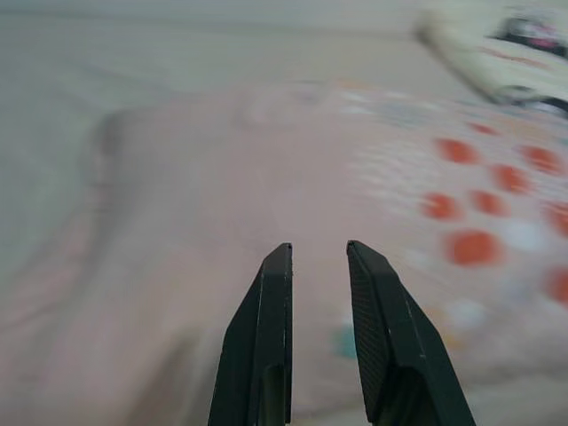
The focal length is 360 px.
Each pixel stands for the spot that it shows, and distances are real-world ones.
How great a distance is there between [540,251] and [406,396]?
249mm

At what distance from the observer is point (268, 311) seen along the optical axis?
77 mm

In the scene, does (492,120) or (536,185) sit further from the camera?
(492,120)

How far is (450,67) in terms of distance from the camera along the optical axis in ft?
2.84

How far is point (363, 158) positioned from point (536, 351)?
184 millimetres

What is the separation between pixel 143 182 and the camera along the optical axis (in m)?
0.27

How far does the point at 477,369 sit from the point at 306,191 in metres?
0.18

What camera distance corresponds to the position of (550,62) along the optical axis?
848mm

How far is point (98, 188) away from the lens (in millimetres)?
414

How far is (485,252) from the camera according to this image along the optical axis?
0.25m

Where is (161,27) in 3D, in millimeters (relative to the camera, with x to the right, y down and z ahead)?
(-277, -409, 805)

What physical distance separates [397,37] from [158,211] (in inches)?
35.37

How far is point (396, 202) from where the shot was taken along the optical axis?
0.838ft

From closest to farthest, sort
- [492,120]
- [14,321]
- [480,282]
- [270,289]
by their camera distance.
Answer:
[270,289], [480,282], [14,321], [492,120]

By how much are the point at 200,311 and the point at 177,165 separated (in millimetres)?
115

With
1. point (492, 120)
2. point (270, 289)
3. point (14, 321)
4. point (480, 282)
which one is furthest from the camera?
point (492, 120)

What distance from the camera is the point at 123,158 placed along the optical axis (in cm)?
32.8

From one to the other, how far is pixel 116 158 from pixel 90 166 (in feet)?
0.41

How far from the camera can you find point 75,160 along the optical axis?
1.525 ft

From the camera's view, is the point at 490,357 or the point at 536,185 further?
the point at 536,185

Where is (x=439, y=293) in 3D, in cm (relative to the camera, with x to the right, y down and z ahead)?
(10.1, 5.4, 23.6)

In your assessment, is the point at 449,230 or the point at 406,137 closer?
the point at 449,230

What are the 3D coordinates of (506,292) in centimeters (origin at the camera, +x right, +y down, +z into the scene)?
(15.1, 5.6, 24.6)
